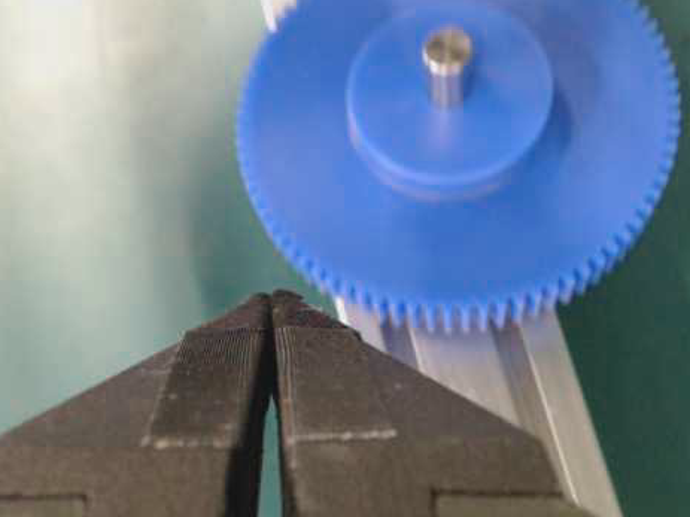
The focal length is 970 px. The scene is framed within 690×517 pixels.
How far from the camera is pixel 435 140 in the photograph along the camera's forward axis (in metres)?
0.255

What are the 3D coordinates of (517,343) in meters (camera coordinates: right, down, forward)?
(0.048, 0.024, 0.271)

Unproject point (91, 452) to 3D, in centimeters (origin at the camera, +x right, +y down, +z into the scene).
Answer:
(-2.4, 1.8, 8.8)

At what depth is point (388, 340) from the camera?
276 mm

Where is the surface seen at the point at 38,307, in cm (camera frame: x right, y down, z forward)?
(-10.3, 1.6, 32.1)

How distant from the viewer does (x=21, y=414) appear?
0.307m

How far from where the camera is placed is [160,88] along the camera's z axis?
1.138 feet

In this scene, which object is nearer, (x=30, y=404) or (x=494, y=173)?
(x=494, y=173)

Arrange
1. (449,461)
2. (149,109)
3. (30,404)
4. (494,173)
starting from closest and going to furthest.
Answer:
(449,461), (494,173), (30,404), (149,109)

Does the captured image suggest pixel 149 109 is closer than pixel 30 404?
No

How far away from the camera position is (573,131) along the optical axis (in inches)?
10.30

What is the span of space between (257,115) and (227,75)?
77 mm

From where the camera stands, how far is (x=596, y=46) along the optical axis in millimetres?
270

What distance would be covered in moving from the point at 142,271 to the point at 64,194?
4.3 centimetres

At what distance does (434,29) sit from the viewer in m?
0.266

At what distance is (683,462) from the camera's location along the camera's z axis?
27.6cm

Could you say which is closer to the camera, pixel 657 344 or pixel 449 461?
pixel 449 461

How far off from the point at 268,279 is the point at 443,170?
0.084 m

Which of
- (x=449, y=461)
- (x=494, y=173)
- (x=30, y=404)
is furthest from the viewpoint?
(x=30, y=404)

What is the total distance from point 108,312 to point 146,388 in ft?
0.705

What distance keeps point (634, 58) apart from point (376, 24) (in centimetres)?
7.1

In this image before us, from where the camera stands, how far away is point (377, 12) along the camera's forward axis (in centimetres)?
28.1

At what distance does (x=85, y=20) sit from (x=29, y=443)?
302mm
